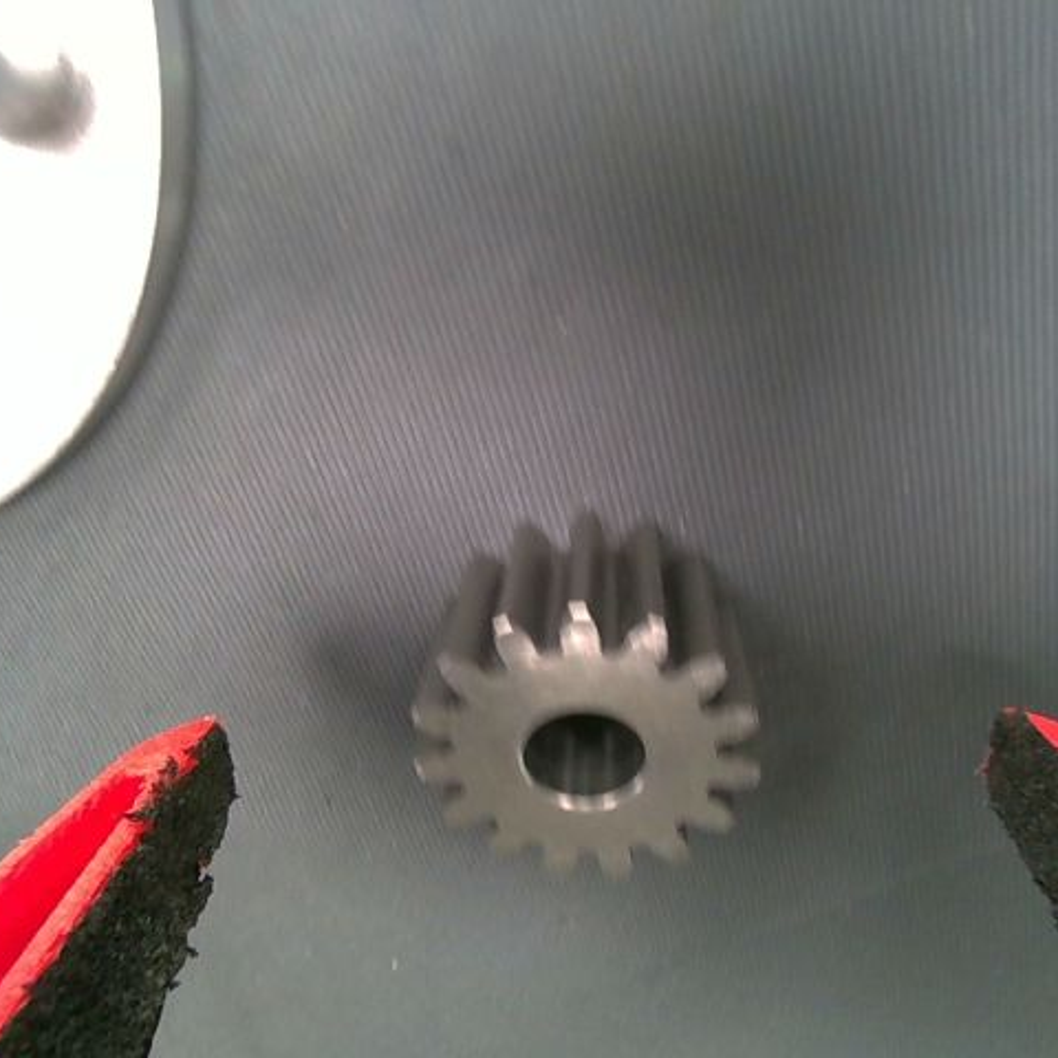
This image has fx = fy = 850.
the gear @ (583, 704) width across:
4 centimeters.
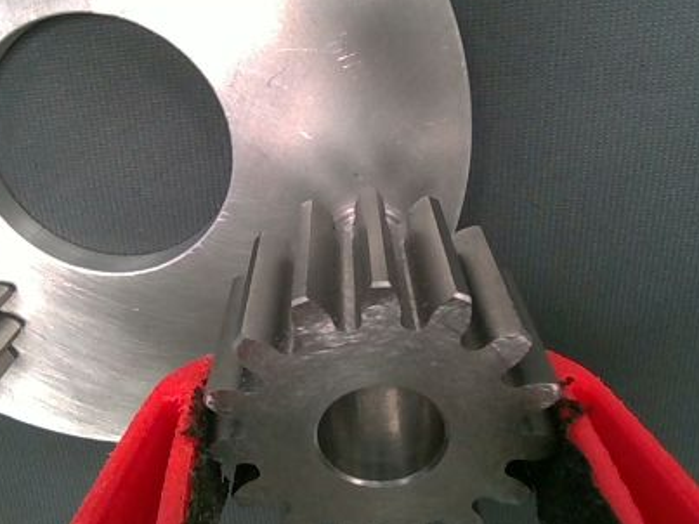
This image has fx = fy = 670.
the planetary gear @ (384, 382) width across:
4 centimeters.
